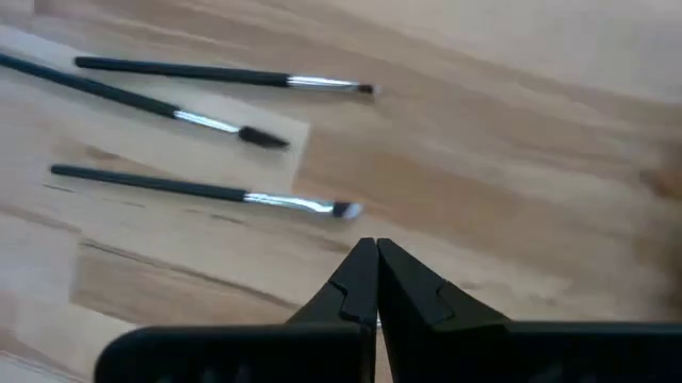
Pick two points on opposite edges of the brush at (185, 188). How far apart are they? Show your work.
Physical span ~ 16.0 cm
Opposite edges: (51, 171), (360, 212)
Apparent span = sqrt((360 - 51)**2 + (212 - 171)**2) = 312 px
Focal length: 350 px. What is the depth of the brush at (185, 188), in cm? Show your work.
Distance from the camera = focal length * physical span / apparent span = 350 * 16.0 / 312 = 17.9 cm
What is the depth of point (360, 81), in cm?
15.7
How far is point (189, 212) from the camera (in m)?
0.17
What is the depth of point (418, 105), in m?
0.16
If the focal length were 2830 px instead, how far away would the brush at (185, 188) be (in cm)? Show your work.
Distance from the camera = focal length * physical span / apparent span = 2830 * 16.0 / 312 = 145.1 cm
